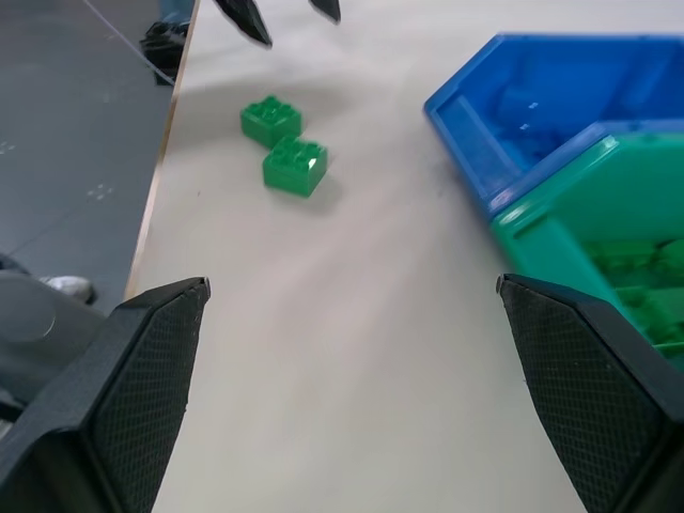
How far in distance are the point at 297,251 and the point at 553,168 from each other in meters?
0.135

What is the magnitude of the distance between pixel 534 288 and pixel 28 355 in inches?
14.84

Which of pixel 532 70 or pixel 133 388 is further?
pixel 532 70

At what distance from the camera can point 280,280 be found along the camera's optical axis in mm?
220

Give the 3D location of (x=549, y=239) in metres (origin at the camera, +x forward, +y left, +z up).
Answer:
(0.189, -0.096, 0.007)

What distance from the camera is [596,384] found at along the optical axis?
66 millimetres

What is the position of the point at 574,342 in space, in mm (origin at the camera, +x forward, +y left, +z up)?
(72, -41, -15)

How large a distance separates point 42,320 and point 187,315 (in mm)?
328

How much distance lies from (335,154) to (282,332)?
0.147 metres

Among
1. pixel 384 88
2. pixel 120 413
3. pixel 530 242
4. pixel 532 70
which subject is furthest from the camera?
pixel 384 88

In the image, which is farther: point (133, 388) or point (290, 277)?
point (290, 277)

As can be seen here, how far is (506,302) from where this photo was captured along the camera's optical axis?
101mm

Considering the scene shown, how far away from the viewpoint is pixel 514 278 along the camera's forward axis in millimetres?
99

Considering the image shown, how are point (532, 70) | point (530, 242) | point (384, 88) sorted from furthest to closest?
point (384, 88), point (532, 70), point (530, 242)

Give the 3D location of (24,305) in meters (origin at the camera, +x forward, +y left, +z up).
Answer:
(0.332, 0.249, -0.040)

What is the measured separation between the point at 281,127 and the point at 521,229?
172 mm

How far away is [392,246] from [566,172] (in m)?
0.094

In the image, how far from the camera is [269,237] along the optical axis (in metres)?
0.241

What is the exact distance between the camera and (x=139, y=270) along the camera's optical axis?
22.0 cm

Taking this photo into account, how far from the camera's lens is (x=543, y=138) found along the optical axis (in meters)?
0.288

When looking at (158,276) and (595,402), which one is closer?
(595,402)

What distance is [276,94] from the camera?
13.69 inches

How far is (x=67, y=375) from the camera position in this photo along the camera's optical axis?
0.060 m
